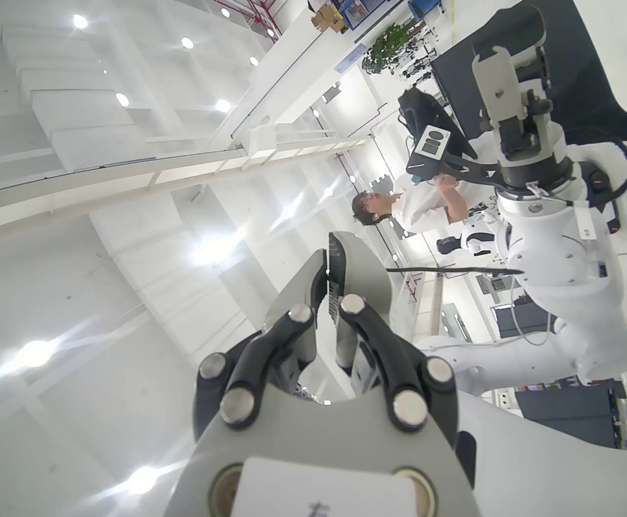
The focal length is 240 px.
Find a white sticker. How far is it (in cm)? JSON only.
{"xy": [582, 210], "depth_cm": 22.4}
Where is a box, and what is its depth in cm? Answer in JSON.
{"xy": [327, 16], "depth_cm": 315.6}
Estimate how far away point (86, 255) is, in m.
2.237
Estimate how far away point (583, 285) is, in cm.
27.4
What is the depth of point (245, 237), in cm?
384.8
